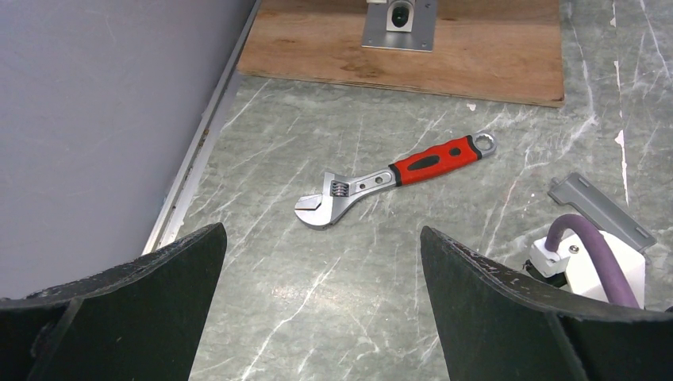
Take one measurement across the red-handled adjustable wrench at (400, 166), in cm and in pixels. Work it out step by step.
Real size: about 23.5 cm
Endpoints: (295, 213), (473, 134)
Size in the image = sqrt((473 - 295)^2 + (213 - 134)^2) = 195 px
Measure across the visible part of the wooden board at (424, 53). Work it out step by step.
Real size: about 44.1 cm
Endpoints: (242, 53), (560, 53)
Size in the image = 560 - 242 = 318 px
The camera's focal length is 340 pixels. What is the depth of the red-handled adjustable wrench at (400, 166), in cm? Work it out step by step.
Depth = focal length * real size / size in the image = 340 * 23.5 / 195 = 41.0 cm
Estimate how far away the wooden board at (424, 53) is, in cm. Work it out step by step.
Depth = focal length * real size / size in the image = 340 * 44.1 / 318 = 47.2 cm
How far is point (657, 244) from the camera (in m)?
0.363
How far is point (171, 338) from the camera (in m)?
0.102
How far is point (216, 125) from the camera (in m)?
0.490
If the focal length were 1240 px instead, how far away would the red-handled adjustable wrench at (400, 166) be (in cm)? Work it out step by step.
Depth = focal length * real size / size in the image = 1240 * 23.5 / 195 = 149.4 cm
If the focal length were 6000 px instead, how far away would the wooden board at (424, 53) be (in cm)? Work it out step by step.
Depth = focal length * real size / size in the image = 6000 * 44.1 / 318 = 832.1 cm
